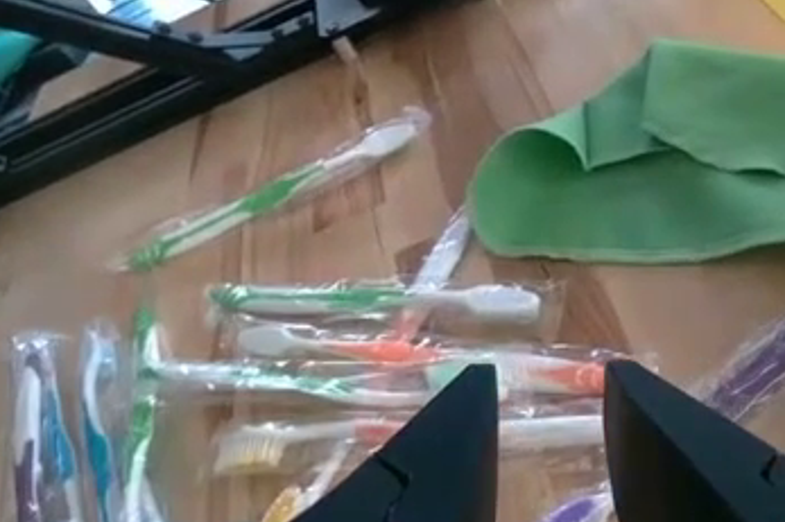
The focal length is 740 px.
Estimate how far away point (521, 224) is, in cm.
33.1
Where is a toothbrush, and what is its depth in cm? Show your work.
Position in the image: (383, 138)
Endpoints: (127, 270), (424, 121)
Apparent span = sqrt((424 - 127)^2 + (270 - 121)^2) = 332 px
Actual span: about 19.3 cm
Distance from the camera = focal length * actual span / apparent span = 740 * 19.3 / 332 = 43.0 cm
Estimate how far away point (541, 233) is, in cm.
32.6
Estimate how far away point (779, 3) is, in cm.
36.1
